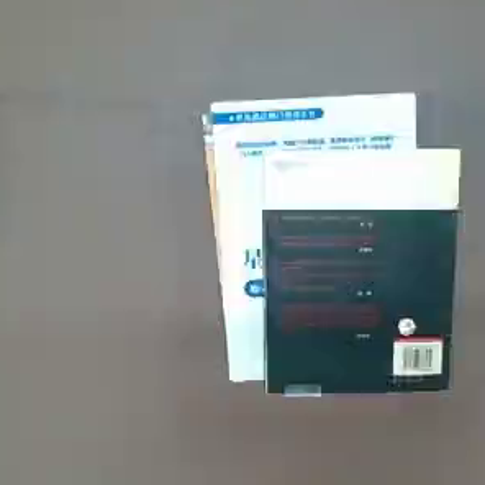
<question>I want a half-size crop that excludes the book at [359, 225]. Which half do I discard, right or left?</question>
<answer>Right.</answer>
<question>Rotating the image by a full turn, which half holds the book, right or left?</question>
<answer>Right.</answer>
